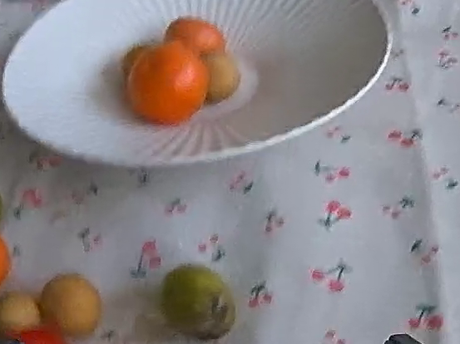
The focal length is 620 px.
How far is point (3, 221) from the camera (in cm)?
30.3
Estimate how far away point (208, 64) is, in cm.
33.6
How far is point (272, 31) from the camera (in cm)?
36.7
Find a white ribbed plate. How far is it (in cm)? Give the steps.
Position in the image: (289, 12)
Edges: (2, 82), (389, 38)
Apparent size = √((389 − 2)² + (82 − 38)²) = 389 px
Physical size ≈ 20.9 cm
Depth = focal length × physical size ÷ apparent size = 620 × 20.9 ÷ 389 = 33.3 cm
